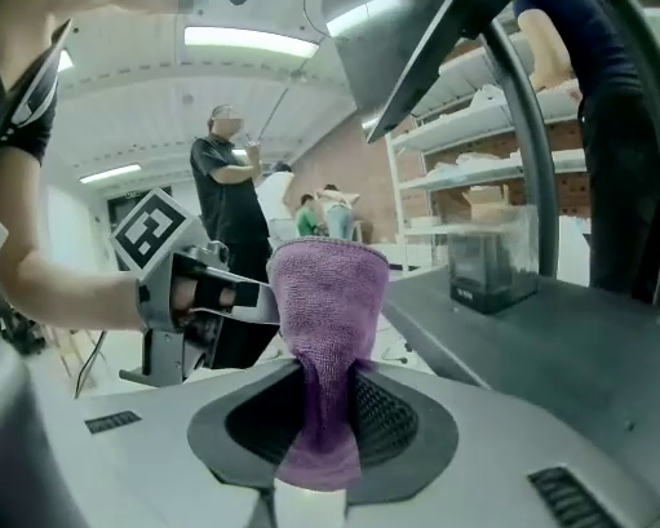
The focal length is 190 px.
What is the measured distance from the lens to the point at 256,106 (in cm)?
253.2

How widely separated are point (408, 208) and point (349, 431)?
2.670 meters

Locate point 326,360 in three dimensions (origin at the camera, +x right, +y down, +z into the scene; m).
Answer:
(-0.002, 0.049, 0.092)

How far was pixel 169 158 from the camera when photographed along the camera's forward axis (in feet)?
10.052

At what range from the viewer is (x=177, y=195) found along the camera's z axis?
4.121 m

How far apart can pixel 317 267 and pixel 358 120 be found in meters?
3.488

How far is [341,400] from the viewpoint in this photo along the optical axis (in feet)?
0.294

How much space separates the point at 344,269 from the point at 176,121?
400.0 centimetres

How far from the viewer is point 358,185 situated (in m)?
3.026

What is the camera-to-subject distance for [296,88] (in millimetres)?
2297

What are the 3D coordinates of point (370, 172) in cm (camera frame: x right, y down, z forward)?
(61.2, -140.2, 277.7)

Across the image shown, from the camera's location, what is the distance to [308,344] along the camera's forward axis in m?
0.096

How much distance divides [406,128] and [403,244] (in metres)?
1.668

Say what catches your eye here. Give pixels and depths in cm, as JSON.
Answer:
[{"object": "purple fleecy cloth", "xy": [326, 305], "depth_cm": 9.8}]

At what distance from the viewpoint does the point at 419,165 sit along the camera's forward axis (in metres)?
2.100

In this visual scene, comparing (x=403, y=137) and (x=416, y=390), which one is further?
(x=403, y=137)

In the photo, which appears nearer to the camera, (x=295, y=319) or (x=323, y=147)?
(x=295, y=319)

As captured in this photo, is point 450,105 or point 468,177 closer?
point 468,177
